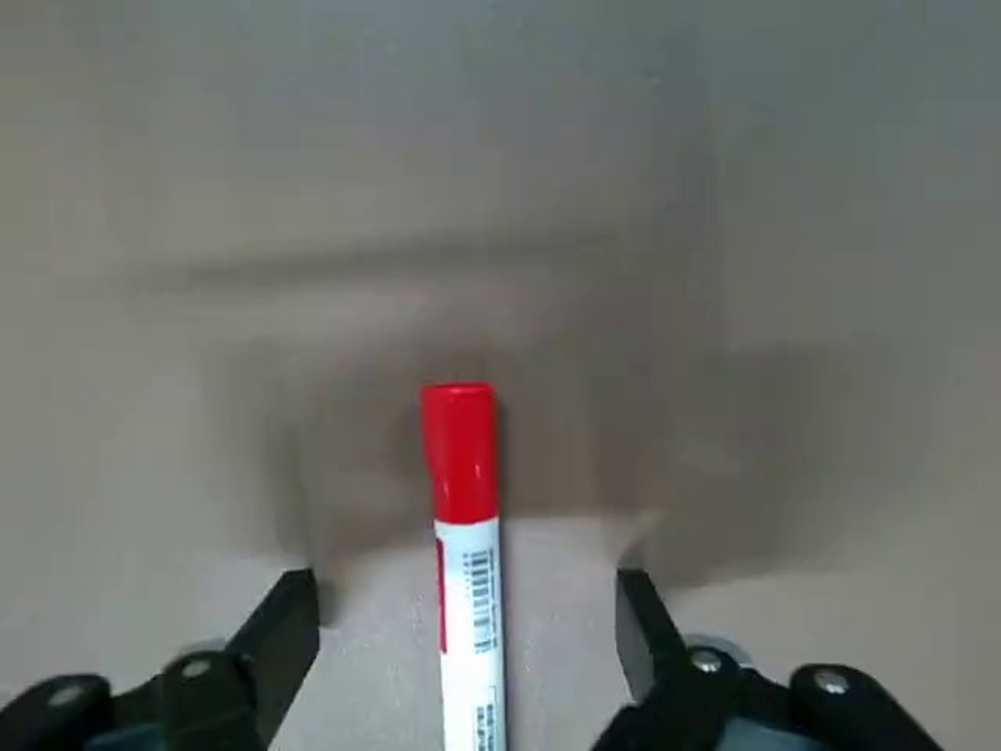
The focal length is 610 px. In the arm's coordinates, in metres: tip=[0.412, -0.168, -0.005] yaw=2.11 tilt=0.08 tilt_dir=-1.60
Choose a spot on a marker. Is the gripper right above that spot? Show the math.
Marker: pixel (460, 517)
Spot straight below the gripper: (469, 590)
Offset right in the image ~ 0.002 m
Offset up in the image ~ 0.026 m
Image right, in the arm's axes = (cos(yaw), sin(yaw)) = (cos(2.11), sin(2.11)) = (-0.513, 0.858)
Image up, in the arm's axes = (-sin(yaw), cos(yaw)) = (-0.858, -0.513)
Move = offset right * image right + offset up * image up = 0.002 * (-0.513, 0.858) + 0.026 * (-0.858, -0.513) = (-0.023, -0.012) m
New position = tip + move = (0.412, -0.168) + (-0.023, -0.012) = (0.389, -0.180) m
Length of the move = sqrt((-0.023)**2 + (-0.012)**2) = 0.026 m
Lined up (within 0.02 m)? 0.026 >= 0.02, so no
